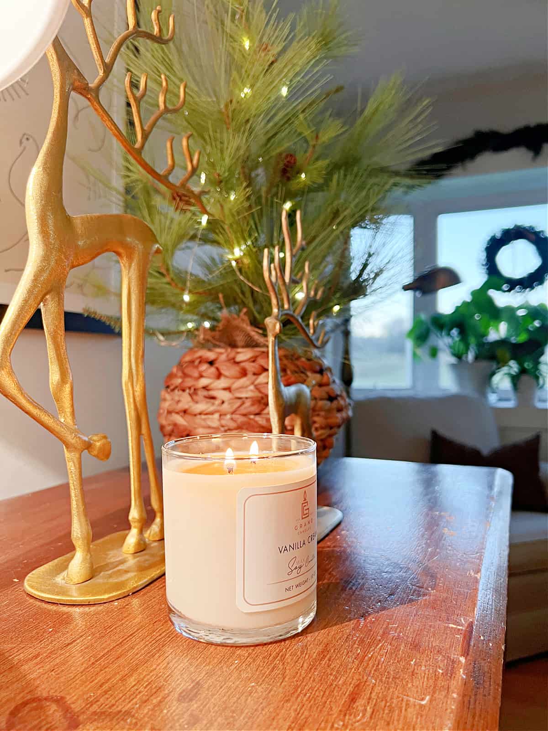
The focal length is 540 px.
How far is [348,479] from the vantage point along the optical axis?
0.67 meters

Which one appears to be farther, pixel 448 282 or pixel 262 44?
pixel 448 282

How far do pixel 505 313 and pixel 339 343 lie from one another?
1.51 ft

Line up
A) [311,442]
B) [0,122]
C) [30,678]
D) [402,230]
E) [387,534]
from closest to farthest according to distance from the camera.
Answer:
[30,678], [311,442], [387,534], [0,122], [402,230]

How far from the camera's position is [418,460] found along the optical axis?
151cm

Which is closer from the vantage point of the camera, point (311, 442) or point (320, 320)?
point (311, 442)

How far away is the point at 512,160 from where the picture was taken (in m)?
1.44

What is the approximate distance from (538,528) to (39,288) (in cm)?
134

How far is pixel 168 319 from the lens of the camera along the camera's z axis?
786 millimetres

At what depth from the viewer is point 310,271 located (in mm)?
604

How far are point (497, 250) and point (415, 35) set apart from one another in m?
0.57

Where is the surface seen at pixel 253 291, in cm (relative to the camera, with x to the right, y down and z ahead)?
(-2, -8, 61)

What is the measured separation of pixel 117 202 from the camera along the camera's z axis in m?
0.71

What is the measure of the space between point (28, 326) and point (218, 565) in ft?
1.47

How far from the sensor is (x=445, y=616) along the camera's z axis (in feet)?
1.00

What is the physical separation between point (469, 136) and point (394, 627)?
4.81 ft

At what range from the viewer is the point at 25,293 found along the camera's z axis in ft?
0.97

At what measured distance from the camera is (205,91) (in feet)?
1.73

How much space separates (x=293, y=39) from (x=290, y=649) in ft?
2.20

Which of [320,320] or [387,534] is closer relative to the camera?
[387,534]

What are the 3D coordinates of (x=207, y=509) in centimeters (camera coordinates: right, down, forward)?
(-3, 7, 27)

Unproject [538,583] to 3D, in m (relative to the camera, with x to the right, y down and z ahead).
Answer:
(0.59, 0.49, 1.20)

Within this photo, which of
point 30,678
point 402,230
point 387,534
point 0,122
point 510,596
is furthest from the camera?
point 510,596
